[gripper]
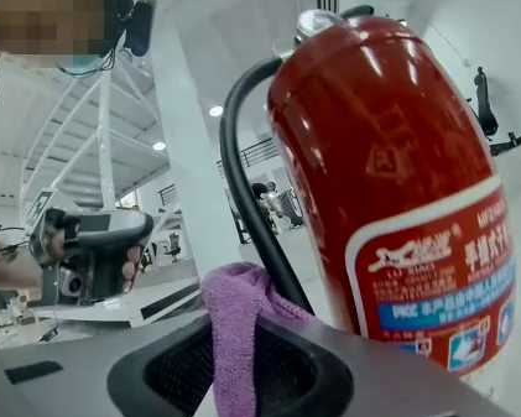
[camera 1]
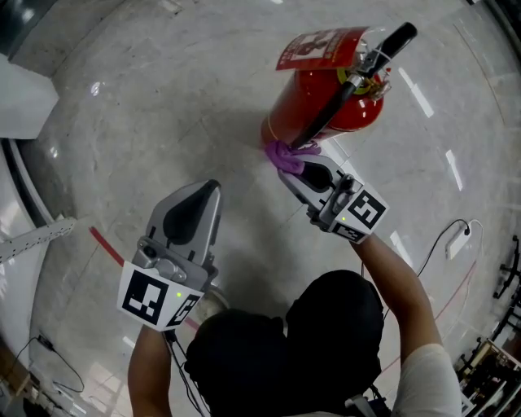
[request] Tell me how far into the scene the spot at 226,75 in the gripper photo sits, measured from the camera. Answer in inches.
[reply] 221.0 in.
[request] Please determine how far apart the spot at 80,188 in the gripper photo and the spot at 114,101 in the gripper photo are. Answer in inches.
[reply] 25.7 in.
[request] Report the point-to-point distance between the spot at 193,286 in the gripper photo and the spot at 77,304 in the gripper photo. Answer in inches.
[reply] 35.3 in.
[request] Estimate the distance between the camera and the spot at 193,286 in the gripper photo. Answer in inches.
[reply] 37.5 in.
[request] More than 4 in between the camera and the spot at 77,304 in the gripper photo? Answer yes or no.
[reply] Yes.
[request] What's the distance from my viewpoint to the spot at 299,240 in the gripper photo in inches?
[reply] 39.0 in.
